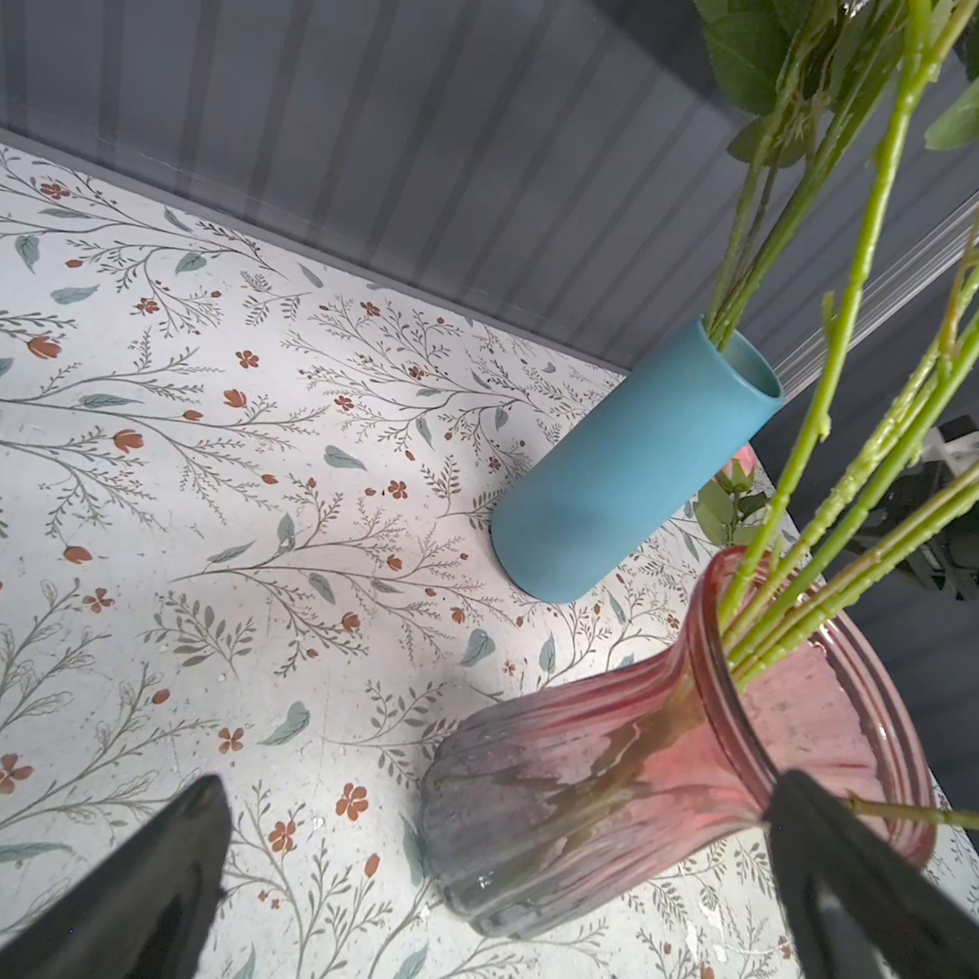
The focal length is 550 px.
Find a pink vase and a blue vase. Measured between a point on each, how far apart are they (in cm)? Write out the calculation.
Pink vase: pixel (588, 780), depth ≈ 21.9 cm
Blue vase: pixel (697, 399), depth ≈ 30.9 cm
Gap across the image ≈ 17.4 cm
Depth gap = 30.9 − 21.9 = 9.0 cm
Straight-line distance = √(gap across the image² + depth gap²) = √(17.4² + 9.0²) = 19.6 cm
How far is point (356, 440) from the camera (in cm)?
42.3
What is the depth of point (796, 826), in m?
0.087
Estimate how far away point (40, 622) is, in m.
0.256
